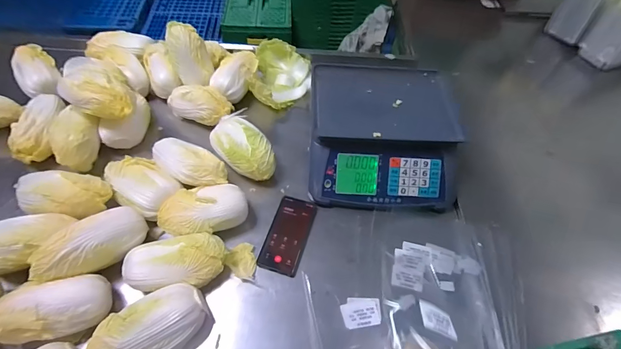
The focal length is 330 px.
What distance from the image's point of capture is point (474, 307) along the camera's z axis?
62.9 cm

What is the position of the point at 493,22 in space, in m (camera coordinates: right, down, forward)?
(0.745, -0.617, 1.398)

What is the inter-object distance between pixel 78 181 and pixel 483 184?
1414mm

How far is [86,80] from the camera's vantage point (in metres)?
0.679

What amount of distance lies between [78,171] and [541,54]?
1577 mm

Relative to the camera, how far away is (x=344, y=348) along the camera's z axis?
568 mm

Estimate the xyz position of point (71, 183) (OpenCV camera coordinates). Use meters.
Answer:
(-0.452, 0.017, 0.617)

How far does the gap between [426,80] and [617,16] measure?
745 mm

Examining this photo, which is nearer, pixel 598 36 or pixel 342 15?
pixel 598 36

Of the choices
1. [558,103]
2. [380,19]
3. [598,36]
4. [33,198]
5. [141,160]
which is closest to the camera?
[33,198]

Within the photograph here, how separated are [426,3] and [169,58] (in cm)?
109.0

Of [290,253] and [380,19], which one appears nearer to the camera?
[290,253]

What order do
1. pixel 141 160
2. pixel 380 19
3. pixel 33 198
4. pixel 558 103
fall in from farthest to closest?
pixel 380 19, pixel 558 103, pixel 141 160, pixel 33 198

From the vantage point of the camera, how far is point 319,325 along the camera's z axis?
0.593 m

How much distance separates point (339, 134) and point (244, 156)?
0.691 ft

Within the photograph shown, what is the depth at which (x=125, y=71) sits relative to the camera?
2.917 feet

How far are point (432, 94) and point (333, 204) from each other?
1.159 ft

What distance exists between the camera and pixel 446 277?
0.665 m

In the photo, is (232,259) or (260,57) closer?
(232,259)

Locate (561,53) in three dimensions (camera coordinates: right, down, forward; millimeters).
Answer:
(910, -437, 1251)

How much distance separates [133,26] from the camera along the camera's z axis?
234.1 centimetres

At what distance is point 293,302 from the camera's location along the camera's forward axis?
61.6 centimetres

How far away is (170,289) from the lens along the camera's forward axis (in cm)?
53.9
